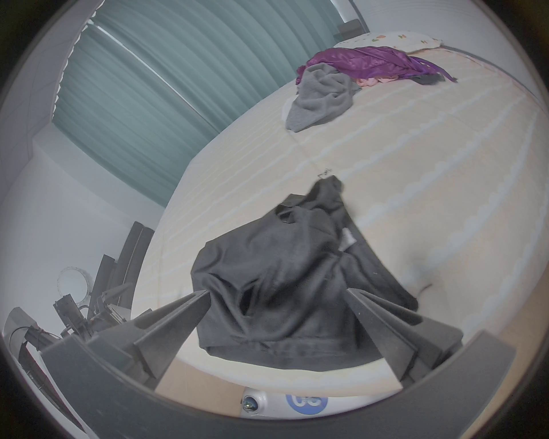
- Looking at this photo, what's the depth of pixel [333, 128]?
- 272 mm.
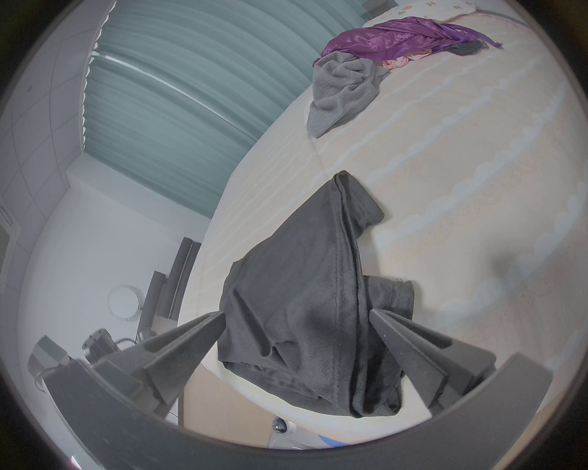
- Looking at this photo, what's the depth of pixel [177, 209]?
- 2155 mm.
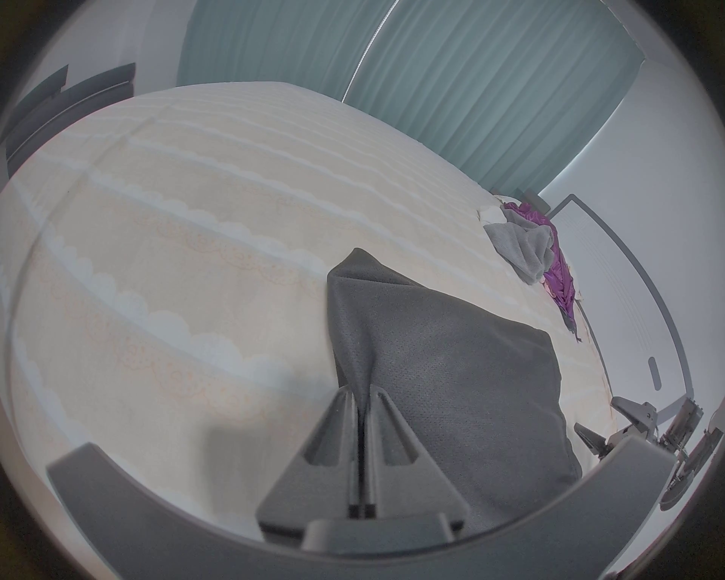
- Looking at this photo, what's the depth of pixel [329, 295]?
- 124 mm.
